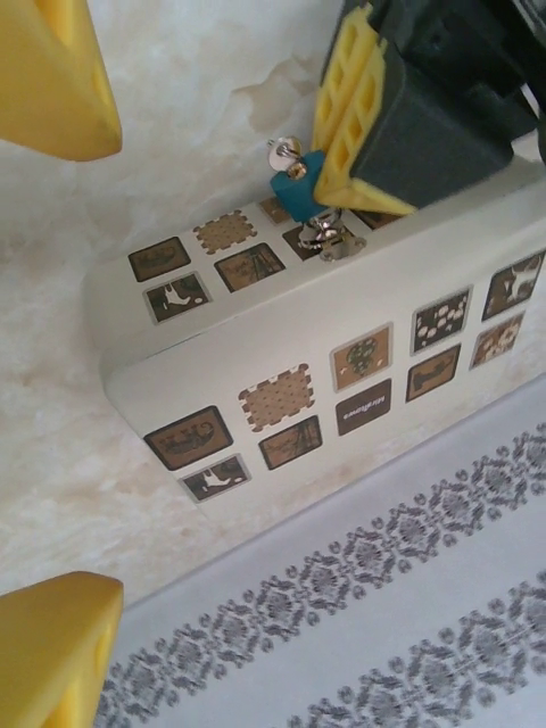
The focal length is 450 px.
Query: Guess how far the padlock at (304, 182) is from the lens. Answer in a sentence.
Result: The depth of the padlock at (304, 182) is 0.178 m.
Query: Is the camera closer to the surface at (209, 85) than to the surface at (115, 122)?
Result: No
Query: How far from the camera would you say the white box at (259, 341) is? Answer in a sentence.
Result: The distance between the camera and the white box at (259, 341) comes out to 0.207 m.
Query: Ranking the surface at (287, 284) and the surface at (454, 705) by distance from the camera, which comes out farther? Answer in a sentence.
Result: Ranking the surface at (287, 284) and the surface at (454, 705) by depth, the farther comes out as the surface at (454, 705).
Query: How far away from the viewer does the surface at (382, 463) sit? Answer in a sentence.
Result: From where the picture was taken, the surface at (382, 463) is about 0.529 m away.
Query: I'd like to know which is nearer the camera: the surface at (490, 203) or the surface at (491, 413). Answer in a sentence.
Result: Comparing the surface at (490, 203) with the surface at (491, 413), the nearer to the camera is the surface at (490, 203).
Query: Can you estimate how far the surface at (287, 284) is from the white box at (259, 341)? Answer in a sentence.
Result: The vector from the white box at (259, 341) to the surface at (287, 284) has a length of 0.029 m.
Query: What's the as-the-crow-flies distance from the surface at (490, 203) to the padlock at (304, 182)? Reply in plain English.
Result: Straight-line distance, the surface at (490, 203) to the padlock at (304, 182): 0.103 m.
